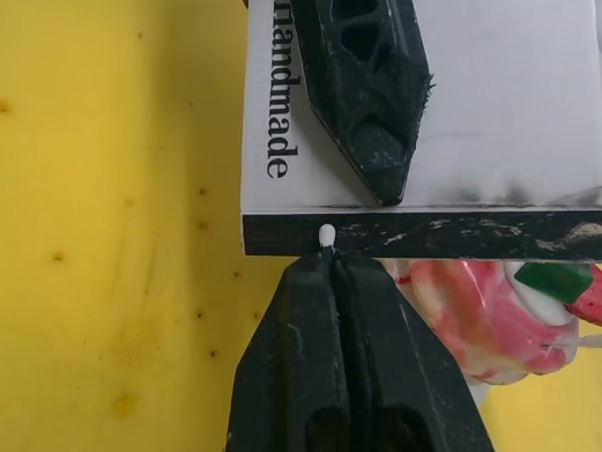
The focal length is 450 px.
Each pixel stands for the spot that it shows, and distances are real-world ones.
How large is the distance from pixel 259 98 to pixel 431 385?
79 mm

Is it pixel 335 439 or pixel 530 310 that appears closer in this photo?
pixel 335 439

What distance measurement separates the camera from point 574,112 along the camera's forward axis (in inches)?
3.92

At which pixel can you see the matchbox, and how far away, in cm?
(511, 94), 10.3 cm

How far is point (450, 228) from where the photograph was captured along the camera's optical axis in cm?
10.3

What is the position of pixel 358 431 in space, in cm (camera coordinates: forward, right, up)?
(6.5, 0.8, -3.0)

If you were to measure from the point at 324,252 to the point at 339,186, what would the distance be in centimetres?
1.7

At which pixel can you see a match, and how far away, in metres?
(326, 235), 0.107 metres

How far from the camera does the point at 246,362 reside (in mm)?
68

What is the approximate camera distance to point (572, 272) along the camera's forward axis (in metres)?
0.156

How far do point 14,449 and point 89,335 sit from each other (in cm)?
3.5

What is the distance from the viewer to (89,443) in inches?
5.22

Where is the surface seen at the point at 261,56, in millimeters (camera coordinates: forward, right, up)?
(115, -10, 43)

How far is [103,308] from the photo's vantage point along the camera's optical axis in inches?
5.83

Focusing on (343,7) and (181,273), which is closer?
(343,7)

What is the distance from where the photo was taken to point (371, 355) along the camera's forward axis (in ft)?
0.218

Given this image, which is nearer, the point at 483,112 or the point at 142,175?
the point at 483,112

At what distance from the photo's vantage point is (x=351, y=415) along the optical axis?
67 mm

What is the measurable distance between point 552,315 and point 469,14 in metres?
0.111
